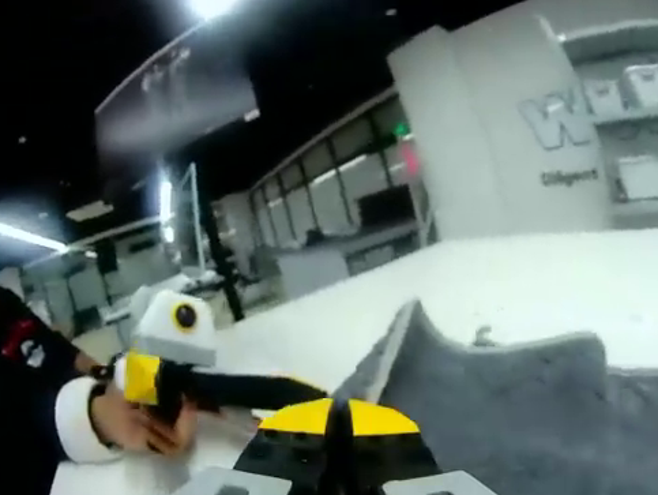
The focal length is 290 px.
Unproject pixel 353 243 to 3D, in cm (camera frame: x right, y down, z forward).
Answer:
(19.9, -3.3, 234.7)

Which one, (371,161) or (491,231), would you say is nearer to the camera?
(491,231)

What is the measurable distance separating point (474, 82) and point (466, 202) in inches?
46.10

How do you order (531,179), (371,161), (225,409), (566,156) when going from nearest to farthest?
(225,409)
(566,156)
(531,179)
(371,161)

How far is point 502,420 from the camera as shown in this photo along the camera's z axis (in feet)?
0.452

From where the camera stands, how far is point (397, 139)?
3.637m

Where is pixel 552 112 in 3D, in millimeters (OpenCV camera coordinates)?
(1835, -1167, 1671)

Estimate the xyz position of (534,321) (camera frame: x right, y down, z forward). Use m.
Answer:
(0.262, 0.088, 0.291)

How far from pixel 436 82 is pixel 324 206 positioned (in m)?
3.145

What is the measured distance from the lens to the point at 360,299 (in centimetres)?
61.2

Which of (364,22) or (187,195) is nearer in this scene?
(187,195)

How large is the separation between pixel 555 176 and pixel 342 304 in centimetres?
234.1

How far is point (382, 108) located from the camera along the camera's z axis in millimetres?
3638

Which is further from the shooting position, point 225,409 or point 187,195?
point 187,195

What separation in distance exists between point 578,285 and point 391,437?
0.452m

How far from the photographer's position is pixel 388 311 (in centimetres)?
49.4

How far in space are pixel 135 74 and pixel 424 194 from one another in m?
2.552

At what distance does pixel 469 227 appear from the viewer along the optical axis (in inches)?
97.02

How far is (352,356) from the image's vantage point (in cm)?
36.1

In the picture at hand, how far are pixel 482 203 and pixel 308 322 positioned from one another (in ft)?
7.643

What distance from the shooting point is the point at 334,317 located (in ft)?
1.783

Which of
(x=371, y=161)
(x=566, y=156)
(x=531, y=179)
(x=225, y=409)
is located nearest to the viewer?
(x=225, y=409)

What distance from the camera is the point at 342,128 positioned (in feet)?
14.154
